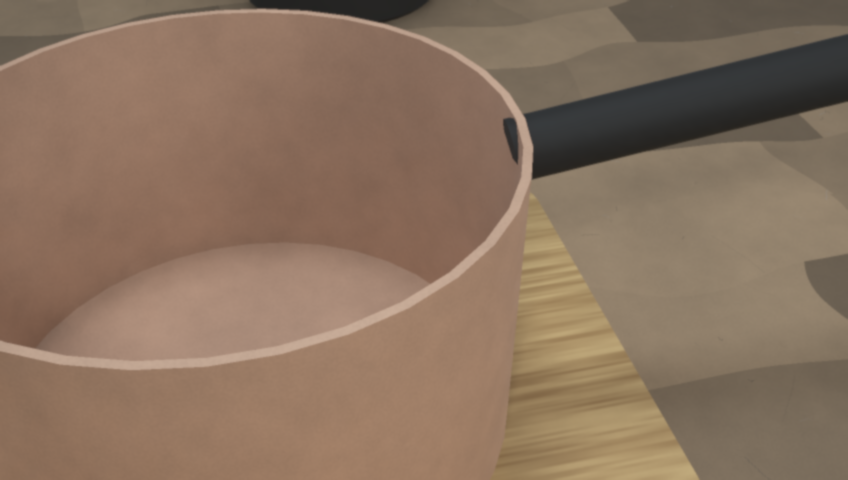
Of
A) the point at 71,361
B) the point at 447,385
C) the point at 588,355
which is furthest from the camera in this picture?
the point at 588,355

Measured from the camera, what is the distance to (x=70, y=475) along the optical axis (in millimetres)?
266

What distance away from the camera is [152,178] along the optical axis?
420mm

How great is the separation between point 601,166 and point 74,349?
0.269 m

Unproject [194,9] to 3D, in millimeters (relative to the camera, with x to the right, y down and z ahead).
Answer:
(-153, -154, 667)

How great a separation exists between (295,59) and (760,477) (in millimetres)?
236

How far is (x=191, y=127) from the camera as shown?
0.416 metres

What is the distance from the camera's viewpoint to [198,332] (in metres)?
0.409

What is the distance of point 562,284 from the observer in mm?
438

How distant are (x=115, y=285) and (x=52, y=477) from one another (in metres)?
0.172

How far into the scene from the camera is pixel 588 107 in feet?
1.064

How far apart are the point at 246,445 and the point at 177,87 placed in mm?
194

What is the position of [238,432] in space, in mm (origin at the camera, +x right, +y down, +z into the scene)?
(-47, 48, 252)

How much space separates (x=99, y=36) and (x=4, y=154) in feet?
0.185

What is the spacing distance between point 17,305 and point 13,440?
132 mm

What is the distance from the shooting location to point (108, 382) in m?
0.238

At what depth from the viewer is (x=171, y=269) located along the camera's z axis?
441 mm

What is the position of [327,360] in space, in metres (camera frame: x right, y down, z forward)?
(-0.024, 0.030, 0.247)

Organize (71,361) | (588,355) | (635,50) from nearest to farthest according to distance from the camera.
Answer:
1. (71,361)
2. (588,355)
3. (635,50)

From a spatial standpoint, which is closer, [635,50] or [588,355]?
[588,355]

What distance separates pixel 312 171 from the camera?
0.432m

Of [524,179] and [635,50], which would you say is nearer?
[524,179]
